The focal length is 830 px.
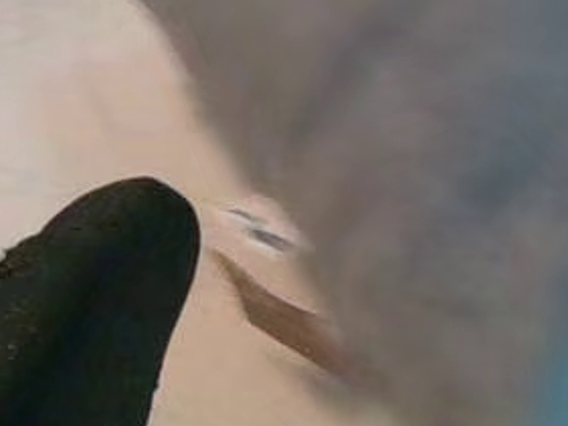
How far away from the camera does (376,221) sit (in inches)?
7.56

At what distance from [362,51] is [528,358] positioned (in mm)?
86

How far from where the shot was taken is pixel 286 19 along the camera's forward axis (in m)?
0.222

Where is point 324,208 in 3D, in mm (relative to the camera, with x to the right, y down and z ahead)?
(10, -1, 198)

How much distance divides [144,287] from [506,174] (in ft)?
0.411

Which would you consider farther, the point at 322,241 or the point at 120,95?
the point at 120,95

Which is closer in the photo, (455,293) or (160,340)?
(160,340)

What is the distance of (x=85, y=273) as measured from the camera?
79mm

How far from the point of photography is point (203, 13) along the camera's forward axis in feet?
0.827

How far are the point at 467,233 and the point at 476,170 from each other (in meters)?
0.015

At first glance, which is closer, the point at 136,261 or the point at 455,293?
the point at 136,261

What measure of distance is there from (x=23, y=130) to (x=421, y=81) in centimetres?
30.9

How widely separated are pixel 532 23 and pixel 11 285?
15.9 centimetres

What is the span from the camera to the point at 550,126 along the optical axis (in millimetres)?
196

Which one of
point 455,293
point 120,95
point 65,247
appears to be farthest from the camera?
point 120,95

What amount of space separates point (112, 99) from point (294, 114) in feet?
0.858

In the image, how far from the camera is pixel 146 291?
90mm

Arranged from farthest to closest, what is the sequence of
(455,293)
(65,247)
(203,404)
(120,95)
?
(120,95)
(203,404)
(455,293)
(65,247)

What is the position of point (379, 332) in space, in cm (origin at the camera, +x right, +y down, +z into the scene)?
(2.2, 2.7, 19.0)

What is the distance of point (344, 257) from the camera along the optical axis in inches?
7.62

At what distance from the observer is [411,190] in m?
0.192

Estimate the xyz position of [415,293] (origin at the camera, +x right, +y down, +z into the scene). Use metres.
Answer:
(0.030, 0.019, 0.189)

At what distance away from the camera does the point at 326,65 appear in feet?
0.678
